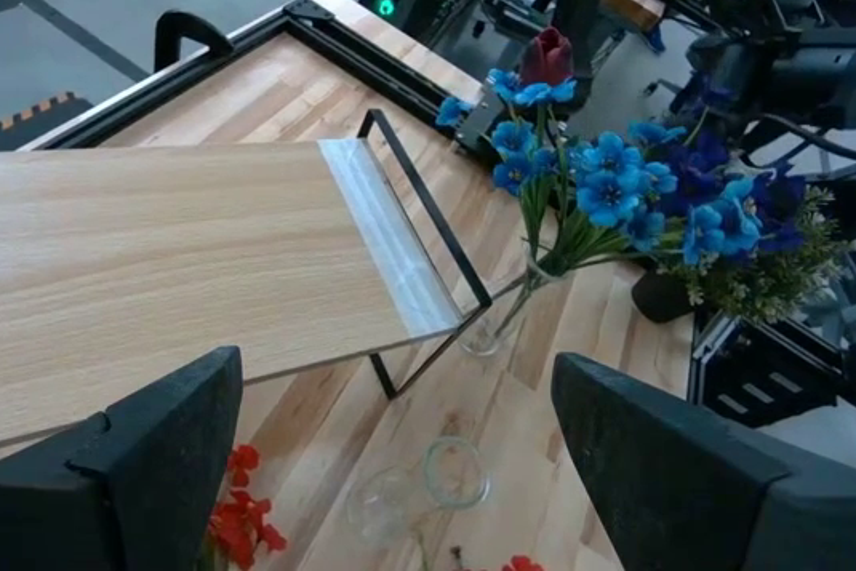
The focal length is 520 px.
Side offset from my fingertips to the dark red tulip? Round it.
4 in right
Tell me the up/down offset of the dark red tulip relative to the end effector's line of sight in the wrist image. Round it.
3 in up
